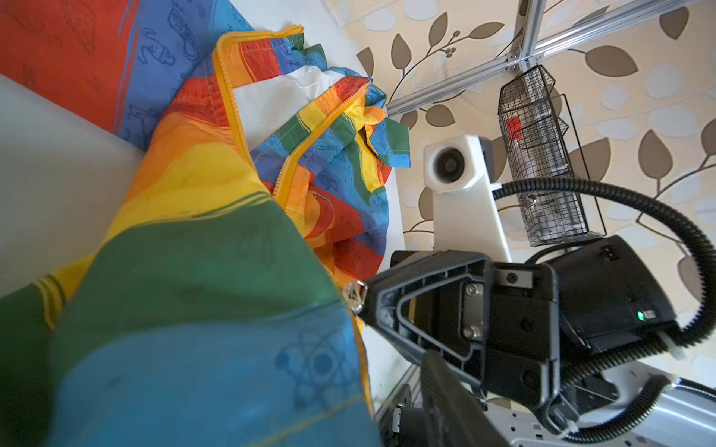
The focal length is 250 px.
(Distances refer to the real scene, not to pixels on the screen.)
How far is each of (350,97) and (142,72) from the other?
26.0cm

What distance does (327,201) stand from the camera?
269 millimetres

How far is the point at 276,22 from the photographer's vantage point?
334mm

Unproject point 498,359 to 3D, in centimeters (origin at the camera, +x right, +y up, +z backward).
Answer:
(8.1, -7.4, -14.4)

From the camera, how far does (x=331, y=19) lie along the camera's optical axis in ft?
1.695

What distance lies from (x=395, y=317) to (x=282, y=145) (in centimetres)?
19.5

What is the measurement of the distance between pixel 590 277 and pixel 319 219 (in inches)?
8.78

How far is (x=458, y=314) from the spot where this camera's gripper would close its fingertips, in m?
0.082

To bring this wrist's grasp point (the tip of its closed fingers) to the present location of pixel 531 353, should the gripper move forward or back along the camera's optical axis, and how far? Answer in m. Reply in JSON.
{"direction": "forward", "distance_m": 0.051}

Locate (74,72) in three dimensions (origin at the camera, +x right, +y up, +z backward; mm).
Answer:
(-156, 77, -137)

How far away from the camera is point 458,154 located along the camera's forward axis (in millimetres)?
189

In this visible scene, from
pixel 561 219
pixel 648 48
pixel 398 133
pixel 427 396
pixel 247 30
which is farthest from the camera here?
pixel 648 48

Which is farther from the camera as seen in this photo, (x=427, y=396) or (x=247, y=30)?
(x=247, y=30)

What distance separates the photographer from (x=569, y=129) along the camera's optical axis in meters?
0.651

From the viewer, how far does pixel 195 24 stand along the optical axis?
0.212 meters

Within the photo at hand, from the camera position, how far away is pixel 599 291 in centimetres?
17.3

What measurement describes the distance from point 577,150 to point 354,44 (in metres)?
0.623

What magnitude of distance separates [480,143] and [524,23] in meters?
0.684

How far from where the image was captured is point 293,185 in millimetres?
238

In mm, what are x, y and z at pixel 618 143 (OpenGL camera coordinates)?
(636, 184, -608)

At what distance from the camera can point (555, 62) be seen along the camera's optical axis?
69.2 cm

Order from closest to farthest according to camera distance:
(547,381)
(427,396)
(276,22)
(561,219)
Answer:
(427,396) < (547,381) < (276,22) < (561,219)

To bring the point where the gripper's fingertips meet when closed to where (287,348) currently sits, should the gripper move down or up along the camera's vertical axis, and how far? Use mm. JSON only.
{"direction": "up", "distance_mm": 18}

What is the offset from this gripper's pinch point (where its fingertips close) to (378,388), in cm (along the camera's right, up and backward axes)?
(3.5, -20.4, -31.8)

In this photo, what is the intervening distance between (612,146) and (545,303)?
72.6cm

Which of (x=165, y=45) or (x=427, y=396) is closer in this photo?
(x=427, y=396)

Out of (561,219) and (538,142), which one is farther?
(538,142)
